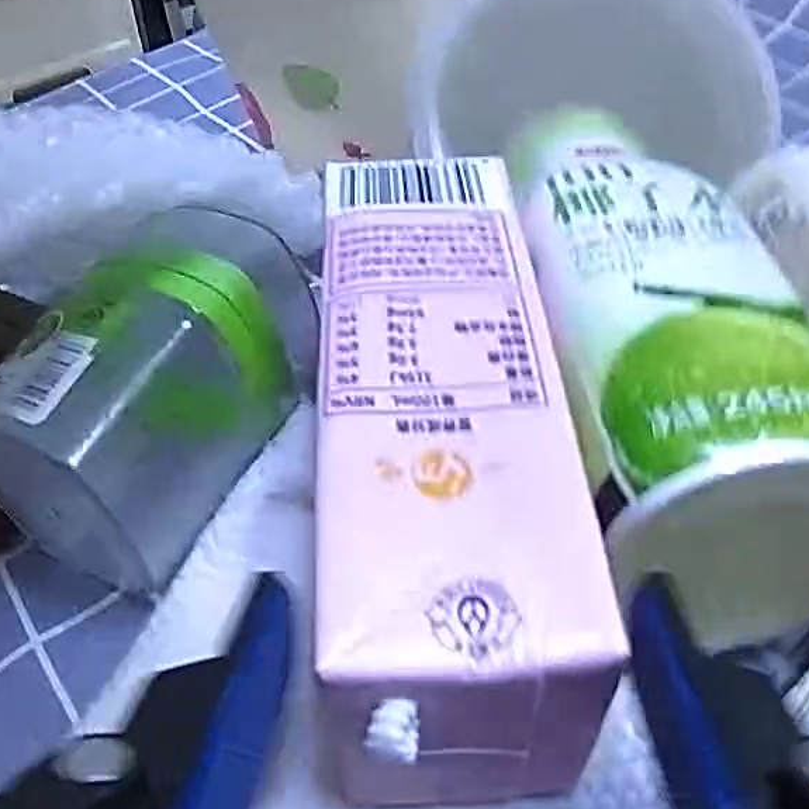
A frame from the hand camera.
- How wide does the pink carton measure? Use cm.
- 3.6 cm
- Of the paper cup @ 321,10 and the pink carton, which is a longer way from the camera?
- the paper cup
